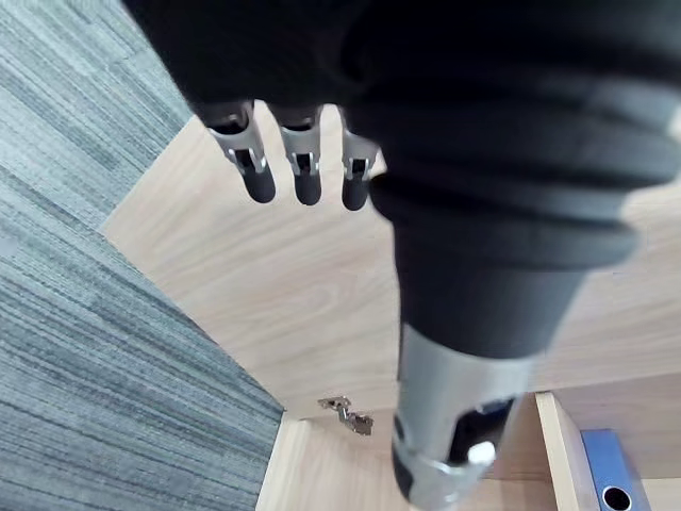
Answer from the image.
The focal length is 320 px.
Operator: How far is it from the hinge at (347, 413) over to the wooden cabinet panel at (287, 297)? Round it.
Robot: 24 cm
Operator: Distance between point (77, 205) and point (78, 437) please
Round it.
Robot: 31 cm
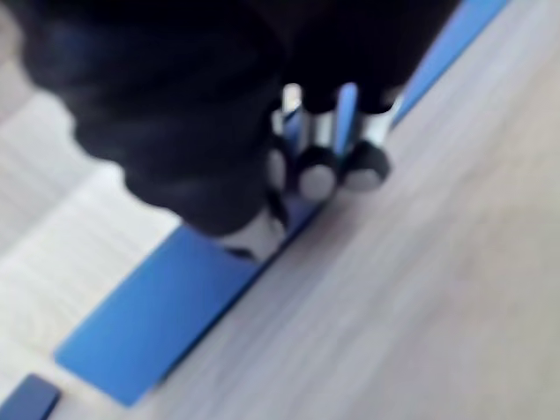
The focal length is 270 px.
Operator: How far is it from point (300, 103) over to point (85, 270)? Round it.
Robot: 32 cm
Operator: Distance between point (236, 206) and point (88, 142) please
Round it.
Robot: 3 cm
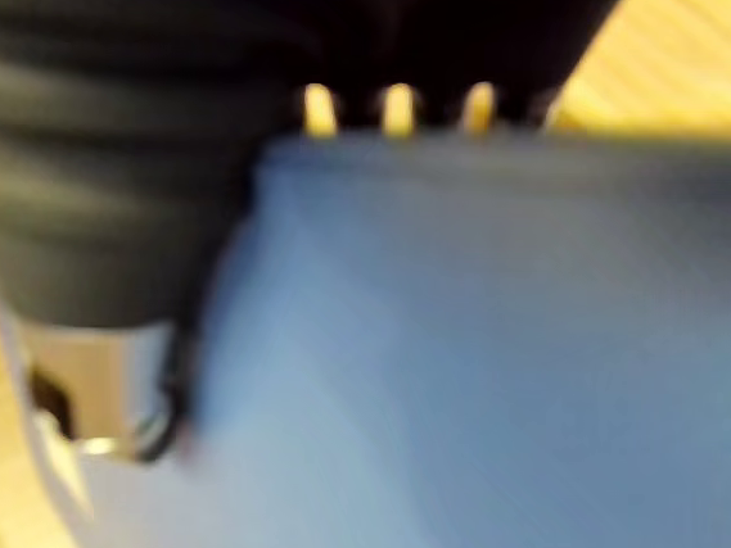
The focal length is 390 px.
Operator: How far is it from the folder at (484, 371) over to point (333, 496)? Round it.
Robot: 5 cm
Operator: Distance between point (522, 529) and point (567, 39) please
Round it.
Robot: 9 cm
